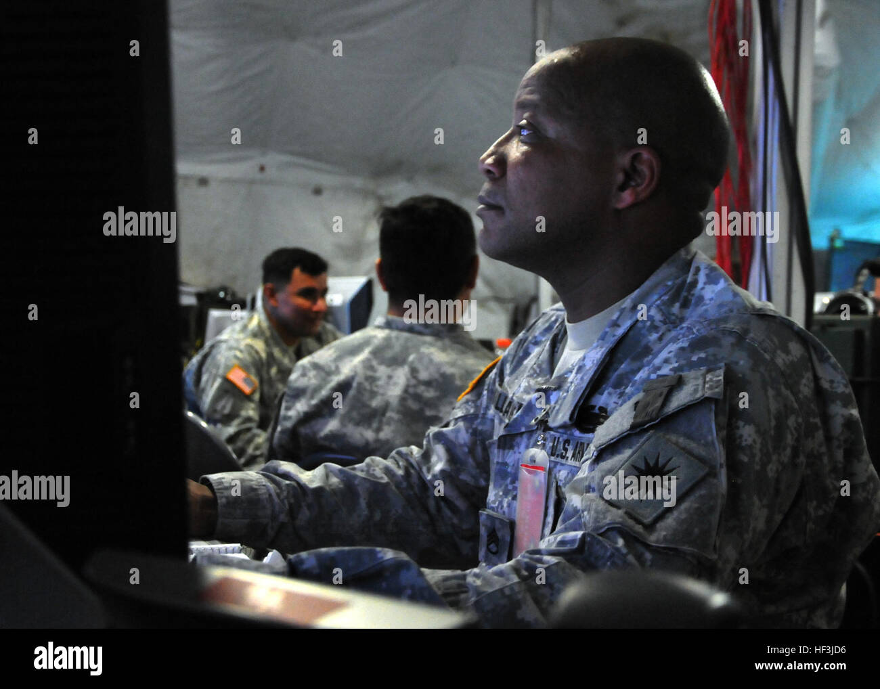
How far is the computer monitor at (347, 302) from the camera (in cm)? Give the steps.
Opposite edges: (348, 276), (348, 334)
True size ≈ 23.8 cm
Size in the image = 334 - 276 = 58 px
Focal length ≈ 790 px
Distance from the camera = focal length · true size / size in the image = 790 · 23.8 / 58 = 324.2 cm
